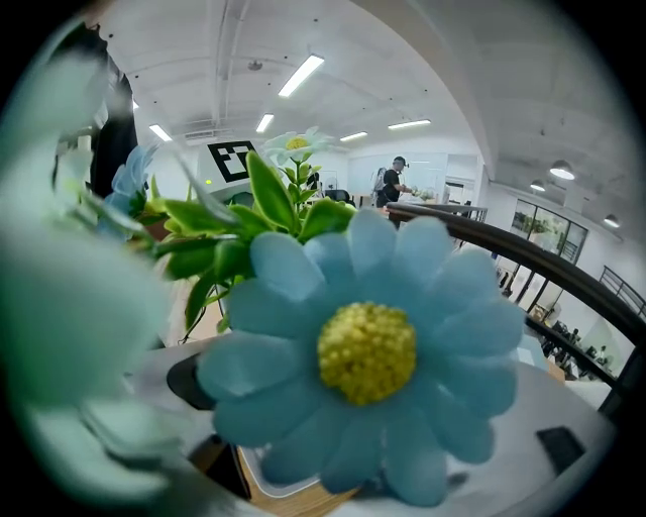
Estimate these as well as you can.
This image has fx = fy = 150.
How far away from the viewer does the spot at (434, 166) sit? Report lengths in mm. roughly 3593 mm
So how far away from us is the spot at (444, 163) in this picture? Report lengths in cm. roughly 333.5 cm
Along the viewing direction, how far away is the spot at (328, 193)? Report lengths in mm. roughly 1742 mm
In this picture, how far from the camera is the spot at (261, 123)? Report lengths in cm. roughly 306.5 cm
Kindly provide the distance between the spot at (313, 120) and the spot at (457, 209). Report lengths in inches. roughly 225.1 in
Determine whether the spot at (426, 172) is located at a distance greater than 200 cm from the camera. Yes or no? yes
